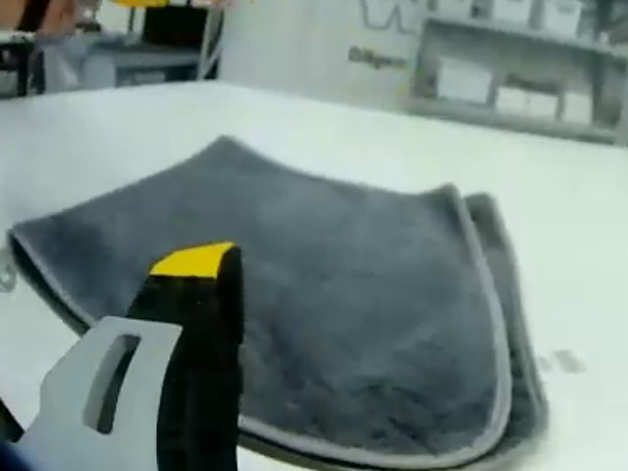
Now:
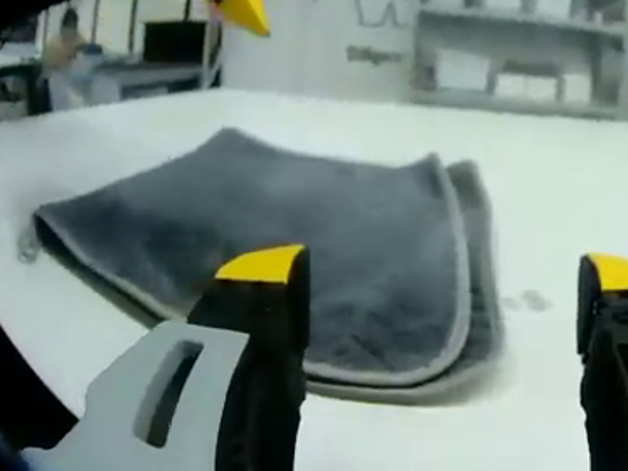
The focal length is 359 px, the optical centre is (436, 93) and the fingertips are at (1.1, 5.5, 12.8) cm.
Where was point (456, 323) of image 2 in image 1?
[497, 398]
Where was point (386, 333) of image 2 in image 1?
[426, 415]
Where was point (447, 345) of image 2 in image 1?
[490, 423]
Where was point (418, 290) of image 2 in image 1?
[451, 355]
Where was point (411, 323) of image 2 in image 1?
[451, 402]
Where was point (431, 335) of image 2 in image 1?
[473, 414]
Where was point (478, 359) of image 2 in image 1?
[523, 436]
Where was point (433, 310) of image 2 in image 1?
[472, 385]
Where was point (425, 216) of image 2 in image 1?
[446, 258]
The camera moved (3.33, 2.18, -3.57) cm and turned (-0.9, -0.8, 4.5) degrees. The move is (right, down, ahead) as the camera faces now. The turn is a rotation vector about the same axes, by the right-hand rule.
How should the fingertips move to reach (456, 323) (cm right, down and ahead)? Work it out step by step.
In image 1: (497, 398)
Lens distortion: too large to triangulate
Depth by eye ≈ 16.5 cm
Right of the camera ≈ 1.1 cm
Down from the camera ≈ 12.4 cm
Offset = (right, down, depth) - fingertips = (1.1, 12.4, 16.5) - (1.1, 5.5, 12.8) = (0.0, 6.9, 3.7) cm
Would the fingertips close on that exact spot? no
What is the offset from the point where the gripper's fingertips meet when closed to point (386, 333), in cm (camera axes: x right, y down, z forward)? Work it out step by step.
In image 1: (426, 415)
Lens distortion: too large to triangulate
Depth by eye ≈ 15.3 cm
Right of the camera ≈ -2.6 cm
Down from the camera ≈ 12.4 cm
Offset = (right, down, depth) - fingertips = (-2.6, 12.4, 15.3) - (1.1, 5.5, 12.8) = (-3.7, 6.9, 2.5) cm
Would the fingertips close on that exact spot? no
